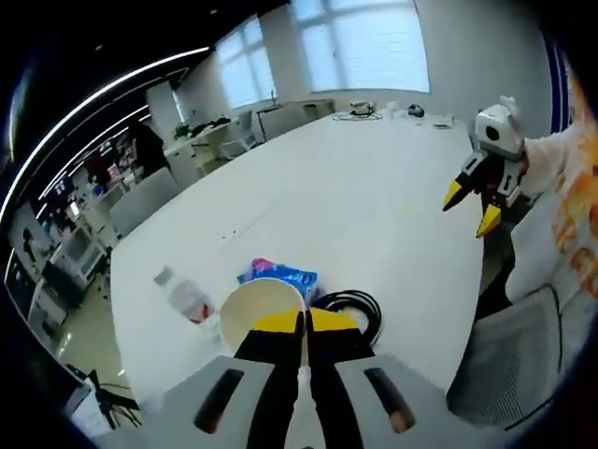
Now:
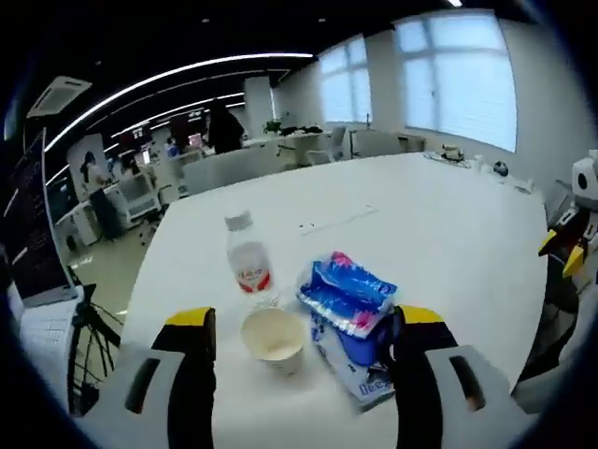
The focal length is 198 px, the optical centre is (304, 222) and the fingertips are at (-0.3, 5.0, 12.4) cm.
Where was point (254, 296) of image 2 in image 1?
[204, 323]
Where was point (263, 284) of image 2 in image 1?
[206, 313]
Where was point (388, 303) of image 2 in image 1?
[310, 296]
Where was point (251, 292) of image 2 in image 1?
[200, 322]
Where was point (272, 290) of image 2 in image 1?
[215, 314]
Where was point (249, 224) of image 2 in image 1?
[172, 273]
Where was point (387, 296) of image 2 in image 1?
[309, 287]
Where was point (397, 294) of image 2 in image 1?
[318, 282]
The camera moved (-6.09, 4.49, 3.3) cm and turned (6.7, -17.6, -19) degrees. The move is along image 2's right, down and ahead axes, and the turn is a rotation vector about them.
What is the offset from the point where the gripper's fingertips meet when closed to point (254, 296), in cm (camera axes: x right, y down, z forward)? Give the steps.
Match in image 1: (204, 323)
Lens distortion: too large to triangulate
Depth: about 26.3 cm
Right of the camera: about -7.2 cm
Down from the camera: about 10.5 cm
From the fingertips = (right, down, depth) - fingertips = (-7.2, 10.5, 26.3) - (-0.3, 5.0, 12.4) = (-6.9, 5.5, 13.9) cm
Would the fingertips close on that exact spot? no
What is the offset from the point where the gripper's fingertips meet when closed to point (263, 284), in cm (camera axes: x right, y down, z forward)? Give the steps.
Match in image 1: (206, 313)
Lens distortion: too large to triangulate
Depth: about 25.8 cm
Right of the camera: about -5.6 cm
Down from the camera: about 8.6 cm
From the fingertips = (right, down, depth) - fingertips = (-5.6, 8.6, 25.8) - (-0.3, 5.0, 12.4) = (-5.3, 3.6, 13.4) cm
Would the fingertips close on that exact spot? no
